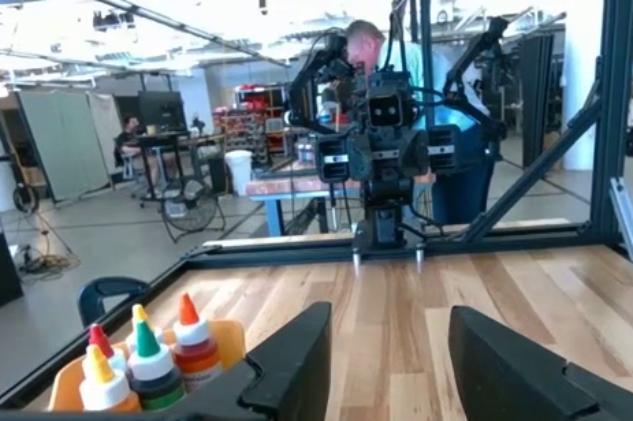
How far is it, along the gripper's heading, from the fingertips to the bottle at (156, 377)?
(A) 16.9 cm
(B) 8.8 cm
A

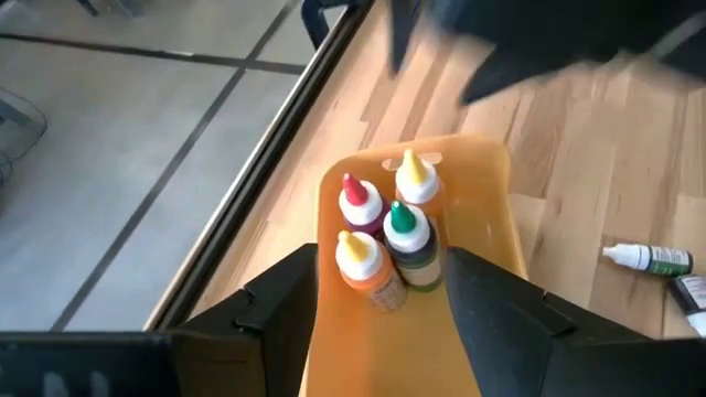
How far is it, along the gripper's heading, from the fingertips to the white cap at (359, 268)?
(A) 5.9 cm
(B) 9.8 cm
B

